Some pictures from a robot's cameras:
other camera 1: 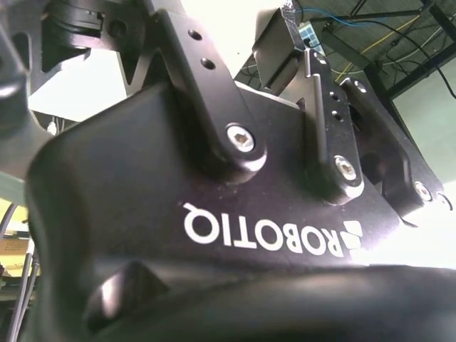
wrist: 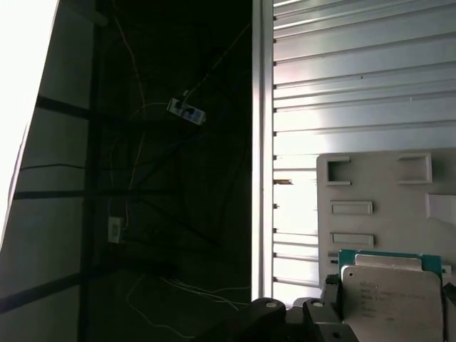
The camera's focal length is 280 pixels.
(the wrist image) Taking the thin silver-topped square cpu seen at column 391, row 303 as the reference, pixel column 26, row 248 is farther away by 1.28 m.
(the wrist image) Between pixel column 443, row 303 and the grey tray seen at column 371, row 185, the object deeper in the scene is the grey tray seen at column 371, row 185.
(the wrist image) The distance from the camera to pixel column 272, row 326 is 0.11 m.
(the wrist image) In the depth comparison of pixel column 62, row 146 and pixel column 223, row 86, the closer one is pixel column 223, row 86.
